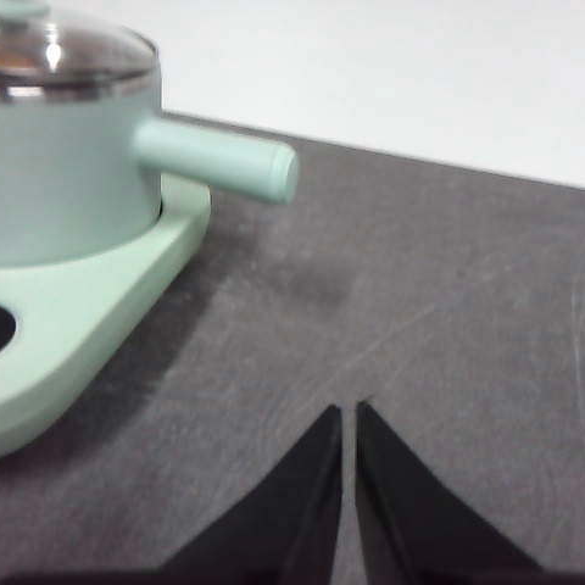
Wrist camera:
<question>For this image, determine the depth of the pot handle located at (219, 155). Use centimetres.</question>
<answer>28.1 cm</answer>
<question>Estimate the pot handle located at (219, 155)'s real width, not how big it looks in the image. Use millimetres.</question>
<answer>30 mm</answer>
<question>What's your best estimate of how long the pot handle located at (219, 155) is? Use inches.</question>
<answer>3.4 in</answer>
